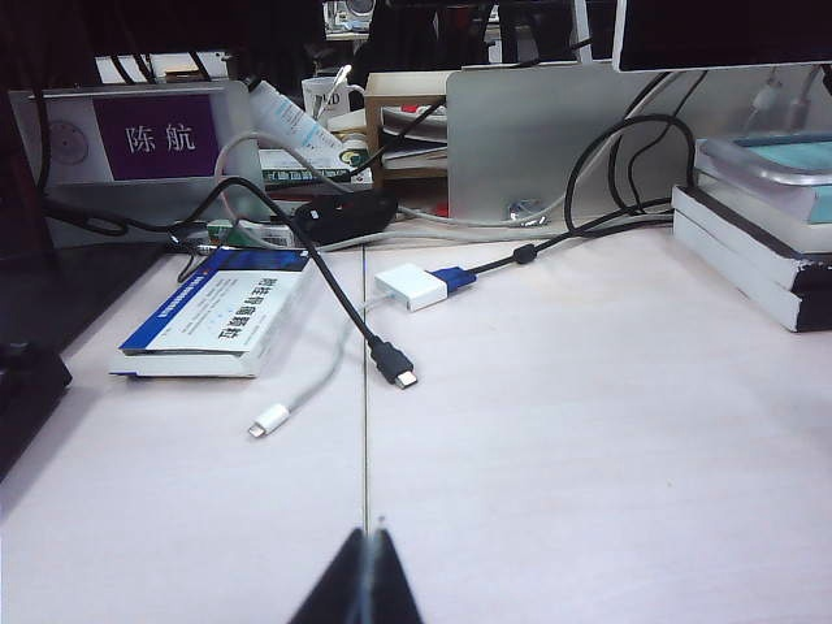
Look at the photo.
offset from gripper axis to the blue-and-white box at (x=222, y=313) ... 6 inches left / 6 inches down.
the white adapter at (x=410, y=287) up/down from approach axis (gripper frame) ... 6 inches down.
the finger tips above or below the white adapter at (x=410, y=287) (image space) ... Below.
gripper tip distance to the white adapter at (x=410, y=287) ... 16 inches.
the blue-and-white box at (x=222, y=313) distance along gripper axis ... 13 inches.
